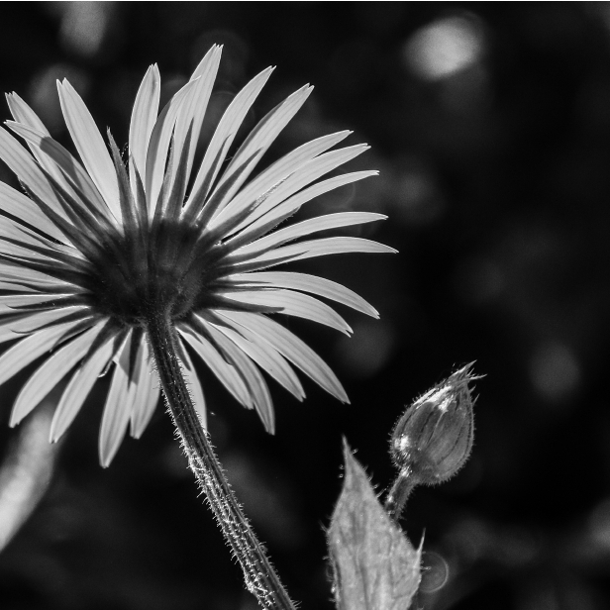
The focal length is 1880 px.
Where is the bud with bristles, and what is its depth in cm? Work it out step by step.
Pixel: (433, 436)
Opposite edges: (394, 511), (471, 363)
Size in pixels = √((471 - 394)² + (511 - 363)²) = 167 px
Actual size ≈ 1.9 cm
Depth = focal length × actual size / size in pixels = 1880 × 1.9 / 167 = 21.4 cm
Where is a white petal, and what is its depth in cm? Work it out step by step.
Pixel: (188, 132)
Opposite edges: (166, 214), (212, 46)
Size in pixels = √((212 - 166)² + (214 - 46)²) = 174 px
Actual size ≈ 1.9 cm
Depth = focal length × actual size / size in pixels = 1880 × 1.9 / 174 = 20.5 cm
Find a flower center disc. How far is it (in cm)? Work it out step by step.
Pixel: (150, 272)
Opposite edges: (87, 290), (211, 255)
Size in pixels = √((211 - 87)² + (290 - 255)²) = 129 px
Actual size ≈ 1.4 cm
Depth = focal length × actual size / size in pixels = 1880 × 1.4 / 129 = 20.4 cm
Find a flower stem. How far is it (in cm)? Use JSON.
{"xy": [237, 519], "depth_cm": 18.1}
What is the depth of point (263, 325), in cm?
21.3
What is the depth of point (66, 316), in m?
0.217
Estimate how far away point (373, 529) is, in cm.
19.7
